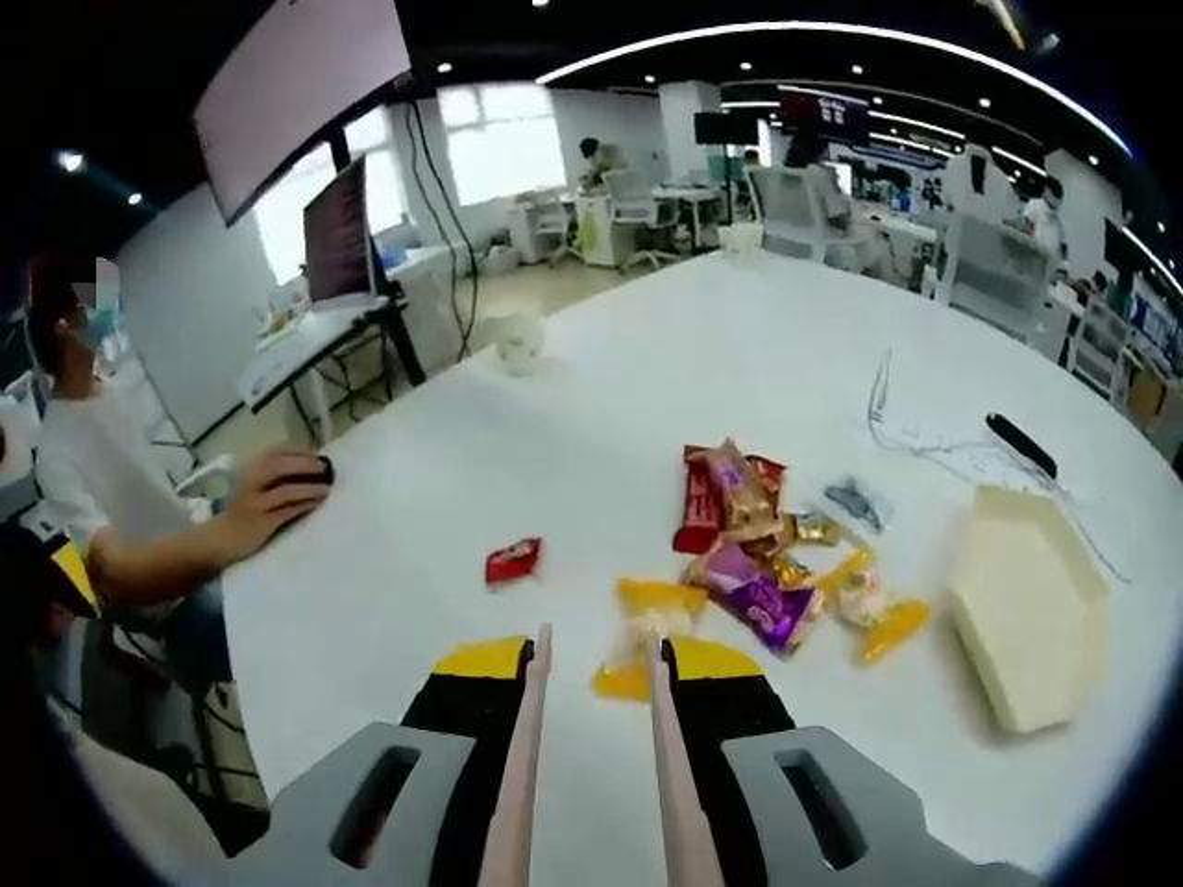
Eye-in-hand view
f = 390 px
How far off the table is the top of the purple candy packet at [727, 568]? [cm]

Its top is 2.2 cm up.

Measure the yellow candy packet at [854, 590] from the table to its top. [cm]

I'd say 2.1 cm.

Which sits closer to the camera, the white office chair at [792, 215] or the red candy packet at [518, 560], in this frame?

The red candy packet, it seems.

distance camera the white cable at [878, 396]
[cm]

Depth: 34.0 cm.

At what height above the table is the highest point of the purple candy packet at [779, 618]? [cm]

Its top is 2.1 cm up.

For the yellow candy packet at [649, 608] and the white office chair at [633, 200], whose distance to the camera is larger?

My answer is the white office chair.

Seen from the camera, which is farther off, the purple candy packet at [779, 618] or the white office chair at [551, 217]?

That's the white office chair.

